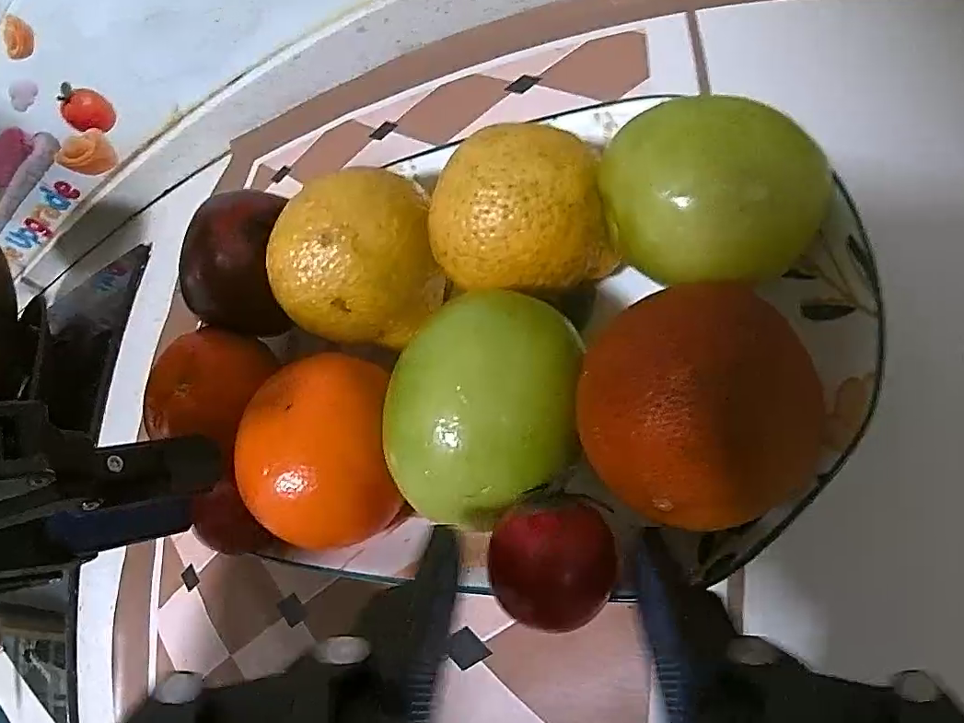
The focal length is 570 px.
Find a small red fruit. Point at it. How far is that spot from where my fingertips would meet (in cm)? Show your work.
Where the fingertips would meet: at (549, 554), depth ≈ 12.9 cm
Small red fruit: at (550, 554), depth ≈ 11.2 cm
Forward = object depth - fingertip depth = 11.2 - 12.9 = -1.7 cm
Right of the fingertips ≈ 0.0 cm
Down from the fingertips ≈ -0.5 cm
Distance = √(forward² + right² + down²) = √((-1.7)² + 0.0² + (-0.5)²) = 1.8 cm
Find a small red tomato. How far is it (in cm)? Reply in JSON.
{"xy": [223, 521], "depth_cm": 17.1}
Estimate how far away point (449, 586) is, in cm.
10.1
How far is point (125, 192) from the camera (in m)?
0.386
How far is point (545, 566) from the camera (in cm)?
11.1
